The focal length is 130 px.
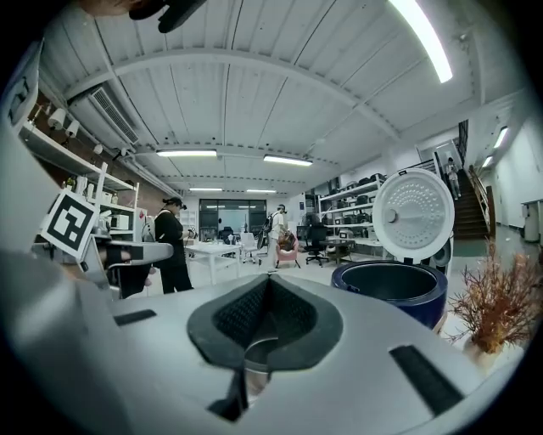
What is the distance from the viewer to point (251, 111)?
175.1 centimetres

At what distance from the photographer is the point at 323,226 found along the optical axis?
3411 millimetres

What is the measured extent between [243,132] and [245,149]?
50.2 cm

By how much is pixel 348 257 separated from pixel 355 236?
663 millimetres

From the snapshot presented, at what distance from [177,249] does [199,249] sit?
0.320 meters

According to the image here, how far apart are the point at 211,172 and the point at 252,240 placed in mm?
2620

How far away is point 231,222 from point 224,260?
3279mm

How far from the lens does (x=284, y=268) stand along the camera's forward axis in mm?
2980

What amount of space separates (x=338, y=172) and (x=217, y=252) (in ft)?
12.872

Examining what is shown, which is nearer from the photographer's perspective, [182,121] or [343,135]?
[182,121]

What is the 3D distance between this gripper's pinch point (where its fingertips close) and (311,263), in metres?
3.512

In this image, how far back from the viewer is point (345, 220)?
120.67 inches

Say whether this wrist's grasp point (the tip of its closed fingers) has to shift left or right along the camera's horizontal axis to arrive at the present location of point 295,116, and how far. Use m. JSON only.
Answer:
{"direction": "right", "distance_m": 0.428}

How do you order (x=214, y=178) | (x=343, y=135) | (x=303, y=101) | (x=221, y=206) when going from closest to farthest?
(x=303, y=101)
(x=343, y=135)
(x=214, y=178)
(x=221, y=206)

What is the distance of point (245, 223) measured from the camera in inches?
202.80

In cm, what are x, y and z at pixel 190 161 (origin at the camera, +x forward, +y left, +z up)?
(300.1, 217.6, 138.4)

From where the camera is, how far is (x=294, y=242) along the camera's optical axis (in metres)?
3.232

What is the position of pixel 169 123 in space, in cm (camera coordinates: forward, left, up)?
(163.4, 179.9, 156.6)

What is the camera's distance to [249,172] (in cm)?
403.1

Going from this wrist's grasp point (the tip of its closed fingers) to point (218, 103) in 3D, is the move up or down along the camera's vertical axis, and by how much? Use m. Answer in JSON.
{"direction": "up", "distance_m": 1.680}

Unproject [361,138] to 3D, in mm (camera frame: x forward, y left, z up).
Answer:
(2285, -2029, 1640)

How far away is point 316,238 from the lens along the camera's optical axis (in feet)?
11.178

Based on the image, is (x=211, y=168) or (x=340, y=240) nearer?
(x=340, y=240)

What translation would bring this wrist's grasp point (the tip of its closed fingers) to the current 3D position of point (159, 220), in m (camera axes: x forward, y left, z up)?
(1.269, 1.454, -0.055)

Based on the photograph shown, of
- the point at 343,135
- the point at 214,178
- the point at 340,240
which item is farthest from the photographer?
the point at 214,178

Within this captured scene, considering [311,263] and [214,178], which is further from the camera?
[214,178]

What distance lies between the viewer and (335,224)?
3.357m
